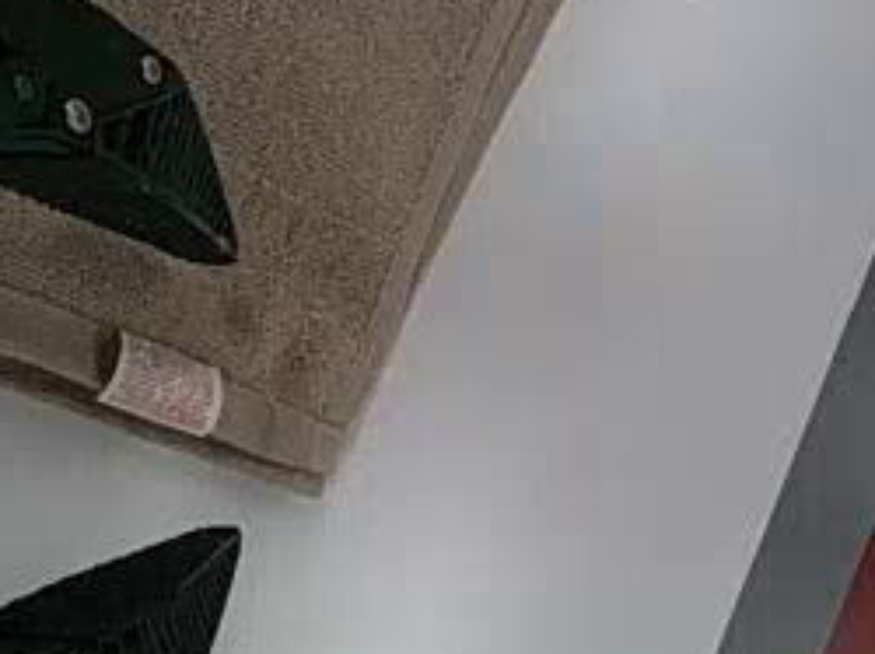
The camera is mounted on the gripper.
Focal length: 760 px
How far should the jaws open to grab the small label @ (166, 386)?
Approximately 1.8 centimetres

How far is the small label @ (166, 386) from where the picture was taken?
Approximately 18.9 centimetres

